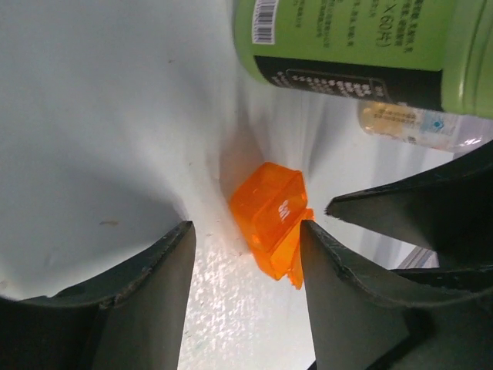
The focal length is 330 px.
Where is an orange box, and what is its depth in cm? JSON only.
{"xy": [267, 203], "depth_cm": 15.4}
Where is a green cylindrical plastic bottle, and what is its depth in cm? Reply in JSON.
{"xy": [463, 57], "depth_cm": 8.6}
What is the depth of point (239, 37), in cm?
13.5
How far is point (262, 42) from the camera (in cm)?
12.8
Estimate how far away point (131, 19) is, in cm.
10.6
